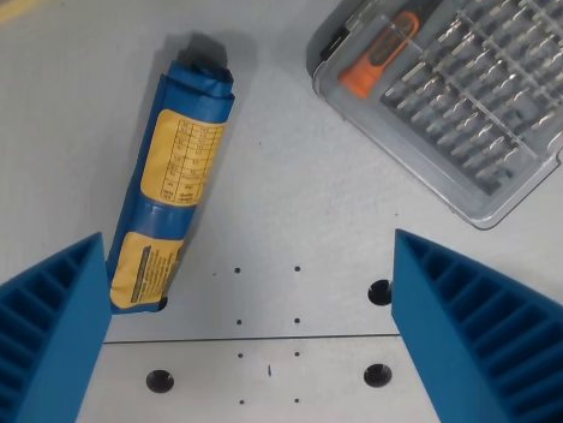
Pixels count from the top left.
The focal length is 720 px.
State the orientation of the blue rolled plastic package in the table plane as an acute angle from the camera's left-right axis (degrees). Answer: Approx. 70°.
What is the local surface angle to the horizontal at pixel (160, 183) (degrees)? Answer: Approx. 8°.
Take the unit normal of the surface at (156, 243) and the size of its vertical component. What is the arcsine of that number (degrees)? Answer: Approx. 78°.
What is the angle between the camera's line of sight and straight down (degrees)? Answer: Approx. 24°.
